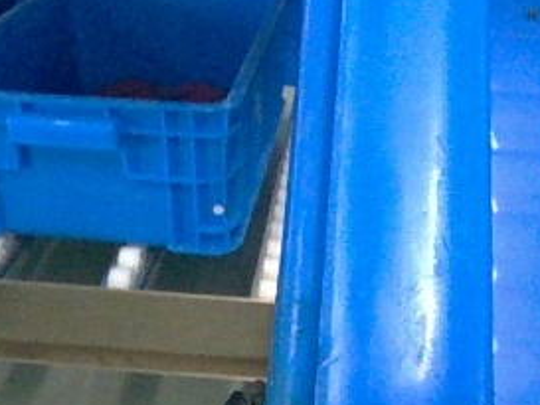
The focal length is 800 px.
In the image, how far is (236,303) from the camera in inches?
27.72

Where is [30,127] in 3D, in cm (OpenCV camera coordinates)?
(-21.2, -6.7, 72.2)

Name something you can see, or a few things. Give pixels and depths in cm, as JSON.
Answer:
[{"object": "smaller blue box", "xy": [107, 131], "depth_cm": 71.2}]

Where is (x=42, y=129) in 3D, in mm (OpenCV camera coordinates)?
(-202, -65, 721)

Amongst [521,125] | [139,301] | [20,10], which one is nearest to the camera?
[521,125]

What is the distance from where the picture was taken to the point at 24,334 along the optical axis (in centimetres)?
75.0

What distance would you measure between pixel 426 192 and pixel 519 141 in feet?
0.671

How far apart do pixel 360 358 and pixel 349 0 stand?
1.61 inches

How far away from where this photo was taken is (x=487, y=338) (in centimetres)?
7.3

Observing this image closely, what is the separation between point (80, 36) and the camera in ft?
3.565

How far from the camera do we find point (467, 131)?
8.2 centimetres

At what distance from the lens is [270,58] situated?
88.1 cm

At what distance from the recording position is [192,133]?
0.717 metres

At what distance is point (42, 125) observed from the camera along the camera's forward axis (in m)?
0.718

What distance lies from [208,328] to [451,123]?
65.2cm

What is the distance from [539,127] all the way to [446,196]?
0.667ft

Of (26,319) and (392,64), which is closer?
(392,64)

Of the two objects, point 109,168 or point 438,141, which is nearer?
point 438,141
